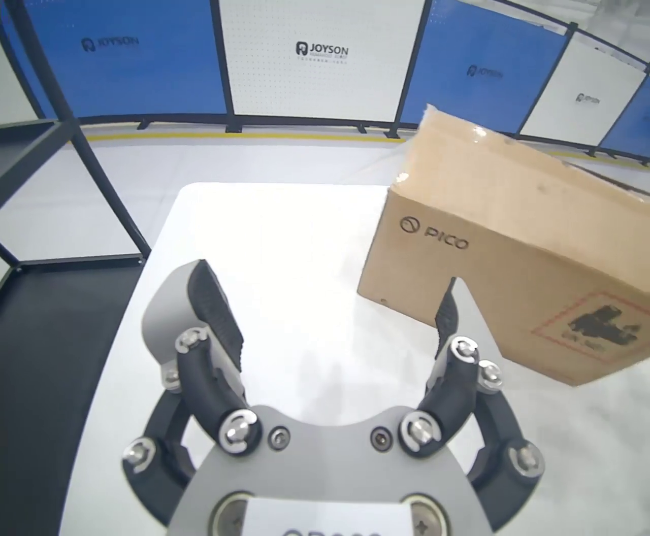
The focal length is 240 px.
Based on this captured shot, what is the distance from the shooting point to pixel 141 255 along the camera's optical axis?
2.026ft

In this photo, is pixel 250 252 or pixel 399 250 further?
pixel 250 252

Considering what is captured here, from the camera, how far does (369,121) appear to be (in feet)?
7.553

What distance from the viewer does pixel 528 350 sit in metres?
0.272

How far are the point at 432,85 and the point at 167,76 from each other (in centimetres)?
219.3

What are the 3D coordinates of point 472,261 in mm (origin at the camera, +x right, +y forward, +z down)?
(129, 221, -5)

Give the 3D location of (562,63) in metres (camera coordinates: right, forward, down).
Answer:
(2.170, 1.974, -1.917)

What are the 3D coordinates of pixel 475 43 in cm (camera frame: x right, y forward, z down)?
(119.5, 186.6, -187.4)

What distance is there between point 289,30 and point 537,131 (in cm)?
276.4

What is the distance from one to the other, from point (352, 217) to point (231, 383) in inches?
15.45

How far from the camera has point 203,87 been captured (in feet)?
5.982

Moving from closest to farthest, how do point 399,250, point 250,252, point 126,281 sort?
1. point 399,250
2. point 250,252
3. point 126,281

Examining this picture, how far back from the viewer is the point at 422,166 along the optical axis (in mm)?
217

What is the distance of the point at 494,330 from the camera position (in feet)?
0.888

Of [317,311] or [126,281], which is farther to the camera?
[126,281]

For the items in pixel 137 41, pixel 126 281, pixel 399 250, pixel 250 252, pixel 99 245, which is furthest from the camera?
pixel 137 41

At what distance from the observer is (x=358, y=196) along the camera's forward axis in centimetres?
49.0

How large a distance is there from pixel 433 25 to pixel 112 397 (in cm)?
273.4

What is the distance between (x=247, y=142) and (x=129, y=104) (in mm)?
948

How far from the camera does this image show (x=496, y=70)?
6.688 ft

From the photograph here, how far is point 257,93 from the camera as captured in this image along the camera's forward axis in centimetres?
194.5

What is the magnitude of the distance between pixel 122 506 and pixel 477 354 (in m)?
0.295

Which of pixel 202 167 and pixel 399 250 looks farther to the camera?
pixel 202 167
